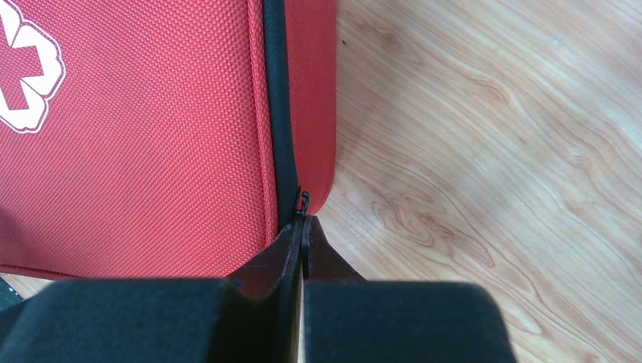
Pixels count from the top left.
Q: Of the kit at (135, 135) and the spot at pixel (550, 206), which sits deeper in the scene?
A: The spot at pixel (550, 206)
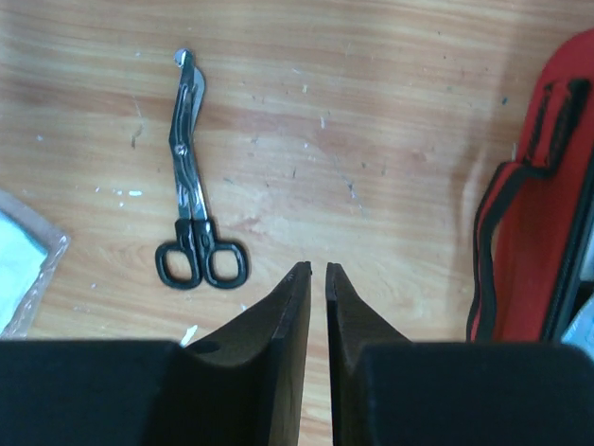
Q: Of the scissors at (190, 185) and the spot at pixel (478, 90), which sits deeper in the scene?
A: The scissors at (190, 185)
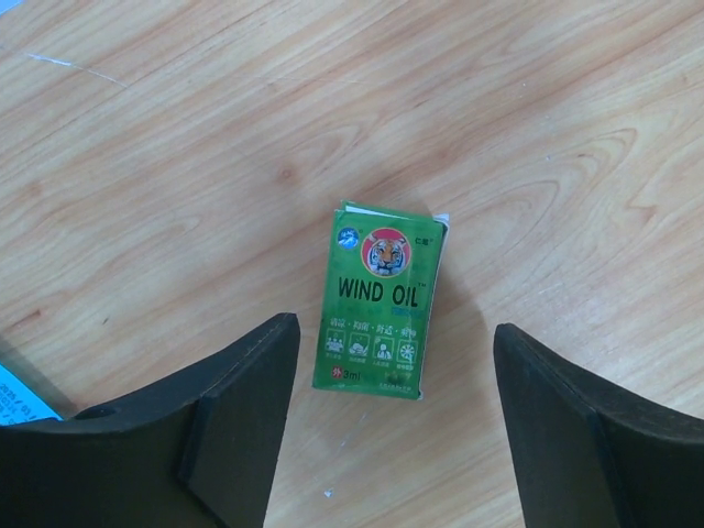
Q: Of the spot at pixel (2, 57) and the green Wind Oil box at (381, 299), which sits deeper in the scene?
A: The spot at pixel (2, 57)
